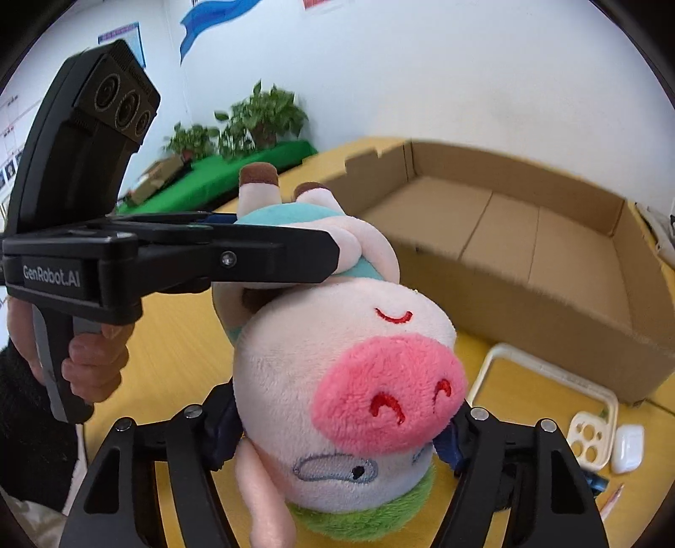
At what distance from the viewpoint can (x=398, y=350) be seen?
6.9cm

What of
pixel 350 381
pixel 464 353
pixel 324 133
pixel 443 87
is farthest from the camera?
pixel 324 133

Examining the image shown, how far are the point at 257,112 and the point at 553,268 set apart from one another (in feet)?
4.03

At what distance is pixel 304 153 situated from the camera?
1.15 metres

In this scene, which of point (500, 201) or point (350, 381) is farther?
point (500, 201)

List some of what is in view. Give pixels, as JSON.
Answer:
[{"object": "cream phone case", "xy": [591, 443]}, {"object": "white earbud case", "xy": [629, 447]}, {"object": "pink pen", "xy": [612, 498]}]

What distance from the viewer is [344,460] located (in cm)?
6.8

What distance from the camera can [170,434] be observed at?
0.06m

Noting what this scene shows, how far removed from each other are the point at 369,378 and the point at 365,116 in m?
1.08

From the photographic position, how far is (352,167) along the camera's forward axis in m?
0.36

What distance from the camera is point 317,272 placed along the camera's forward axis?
3.34 inches

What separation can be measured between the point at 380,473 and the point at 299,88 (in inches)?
51.32

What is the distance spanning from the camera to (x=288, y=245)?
0.254ft

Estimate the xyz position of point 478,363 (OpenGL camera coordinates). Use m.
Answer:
(0.126, -0.064, -0.196)

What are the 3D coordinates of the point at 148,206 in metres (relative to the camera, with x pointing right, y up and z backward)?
(-0.855, 0.382, -0.922)

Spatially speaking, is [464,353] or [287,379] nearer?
[287,379]

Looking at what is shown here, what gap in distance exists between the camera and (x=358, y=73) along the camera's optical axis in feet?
2.42

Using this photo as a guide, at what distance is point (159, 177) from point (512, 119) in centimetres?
154.8
